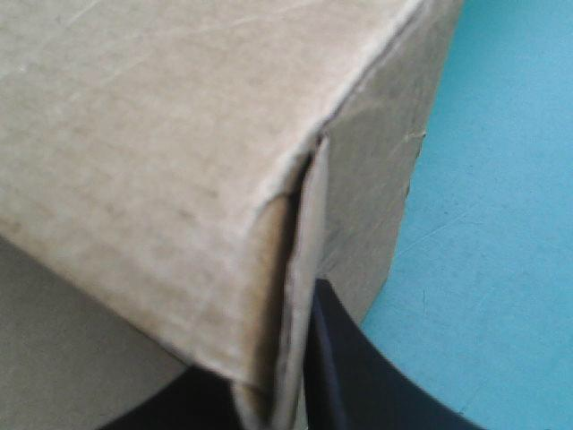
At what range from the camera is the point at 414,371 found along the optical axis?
21.9cm

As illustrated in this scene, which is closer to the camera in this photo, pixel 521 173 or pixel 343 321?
pixel 343 321

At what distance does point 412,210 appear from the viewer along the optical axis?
0.27 meters

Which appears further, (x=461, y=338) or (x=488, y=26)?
(x=488, y=26)

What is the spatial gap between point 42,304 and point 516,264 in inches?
10.17

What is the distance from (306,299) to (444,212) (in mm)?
193

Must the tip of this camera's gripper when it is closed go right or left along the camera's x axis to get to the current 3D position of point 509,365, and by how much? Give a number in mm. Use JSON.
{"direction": "right", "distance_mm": 108}

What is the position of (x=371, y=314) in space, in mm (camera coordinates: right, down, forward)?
(45, 64, 235)

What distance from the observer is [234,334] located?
76mm

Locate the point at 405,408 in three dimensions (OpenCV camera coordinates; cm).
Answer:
(1.7, 3.1, 6.5)

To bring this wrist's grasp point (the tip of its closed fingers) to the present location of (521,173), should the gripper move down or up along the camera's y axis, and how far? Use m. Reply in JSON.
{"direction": "up", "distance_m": 0.045}

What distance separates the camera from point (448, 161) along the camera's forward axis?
28.1 centimetres

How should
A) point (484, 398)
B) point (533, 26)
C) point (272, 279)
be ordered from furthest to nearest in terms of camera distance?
point (533, 26)
point (484, 398)
point (272, 279)

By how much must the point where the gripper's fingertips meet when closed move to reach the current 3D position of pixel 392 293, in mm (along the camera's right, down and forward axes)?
(57, 21, 118)

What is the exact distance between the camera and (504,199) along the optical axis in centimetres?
26.5

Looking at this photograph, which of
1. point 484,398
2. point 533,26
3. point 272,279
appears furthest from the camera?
point 533,26

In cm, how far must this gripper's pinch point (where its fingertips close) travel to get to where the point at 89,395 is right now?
15.8

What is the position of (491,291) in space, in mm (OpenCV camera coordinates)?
(110, 52, 237)

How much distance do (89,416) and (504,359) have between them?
0.20 metres

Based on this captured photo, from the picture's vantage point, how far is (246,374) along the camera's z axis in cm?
7.3

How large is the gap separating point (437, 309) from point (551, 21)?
254 mm

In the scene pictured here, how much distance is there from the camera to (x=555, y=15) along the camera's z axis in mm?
346

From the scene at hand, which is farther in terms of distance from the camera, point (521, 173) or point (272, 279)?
point (521, 173)

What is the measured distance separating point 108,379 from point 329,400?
19.7cm

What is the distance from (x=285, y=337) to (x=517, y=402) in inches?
7.08

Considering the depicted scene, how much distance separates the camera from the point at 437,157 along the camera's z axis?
0.932 feet

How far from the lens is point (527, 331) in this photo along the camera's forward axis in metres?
0.23
